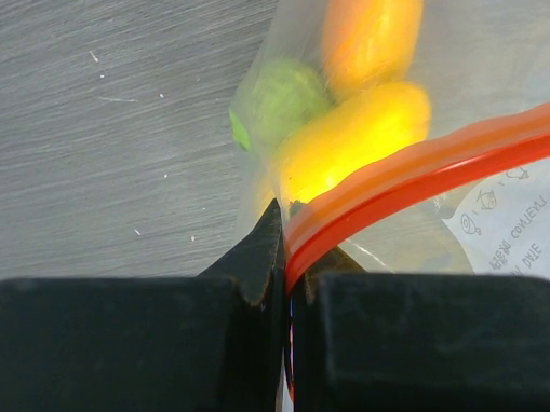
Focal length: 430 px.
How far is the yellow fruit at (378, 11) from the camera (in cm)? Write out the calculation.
Physical span ~ 6.8 cm
Edges: (328, 3), (421, 19)
Span in pixels = sqrt((421 - 328)**2 + (19 - 3)**2) = 94 px
Distance = focal length * physical span / span in pixels = 430 * 6.8 / 94 = 31.1 cm
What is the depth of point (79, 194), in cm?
40.6
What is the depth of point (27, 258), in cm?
44.1
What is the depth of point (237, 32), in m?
0.335
